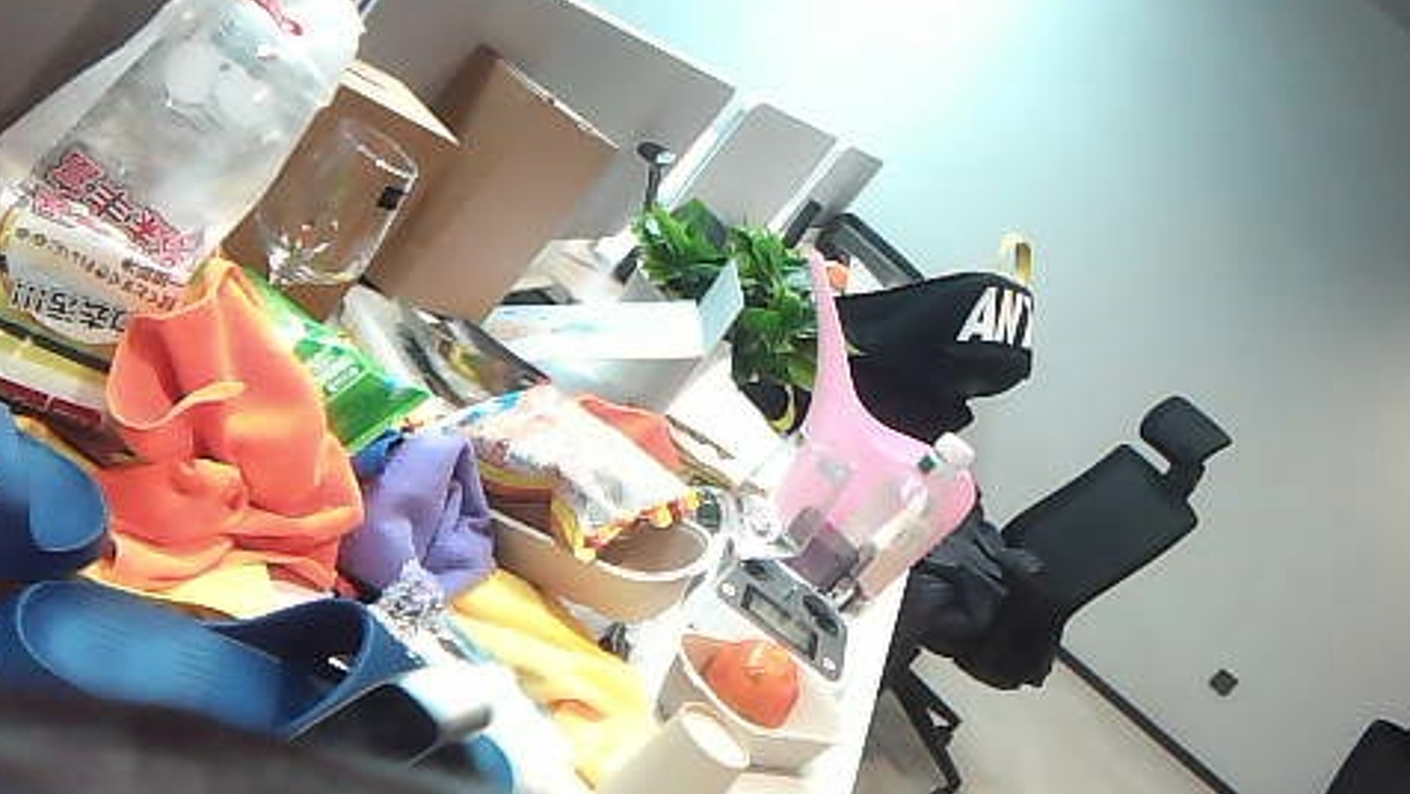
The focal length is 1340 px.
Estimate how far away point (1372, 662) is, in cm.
520.6
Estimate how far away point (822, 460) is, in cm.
140.0
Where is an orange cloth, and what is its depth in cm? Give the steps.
Pixel: (241, 478)
Opposite edges: (229, 265), (229, 561)
Span in pixels = 561 − 265 = 296 px
Actual span ≈ 17.3 cm
Distance from the camera = focal length × actual span ÷ span in pixels = 1340 × 17.3 ÷ 296 = 78.3 cm
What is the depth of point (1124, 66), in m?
4.96
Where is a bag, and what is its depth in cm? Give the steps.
Pixel: (967, 596)
Opposite edges: (957, 665), (1017, 549)
Span in pixels = √((1017 − 957)² + (665 − 549)²) = 131 px
Actual span ≈ 32.9 cm
Distance from the camera = focal length × actual span ÷ span in pixels = 1340 × 32.9 ÷ 131 = 336.5 cm
